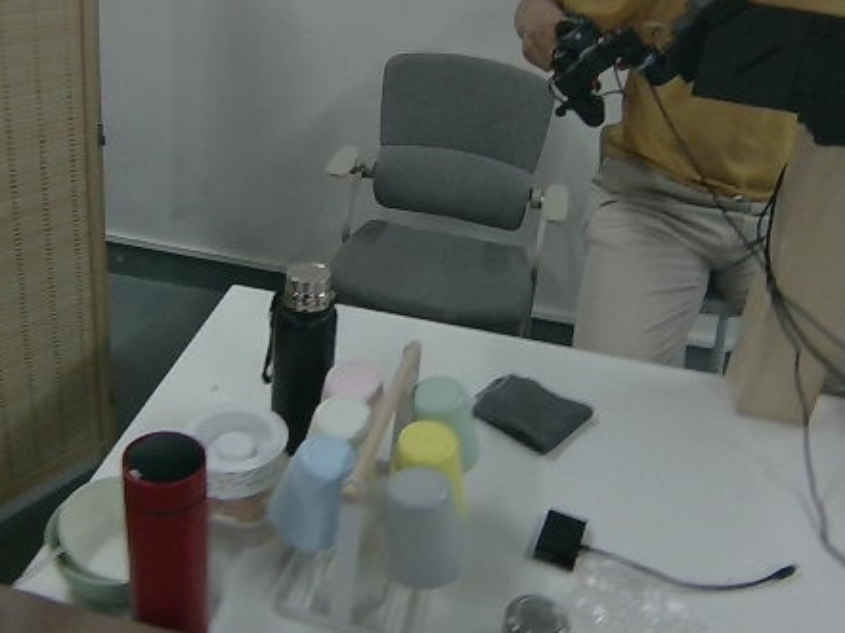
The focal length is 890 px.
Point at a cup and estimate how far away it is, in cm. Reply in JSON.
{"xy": [440, 398], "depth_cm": 88.0}
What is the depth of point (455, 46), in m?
2.485
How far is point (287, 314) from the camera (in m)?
0.952
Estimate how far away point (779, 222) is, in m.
1.097
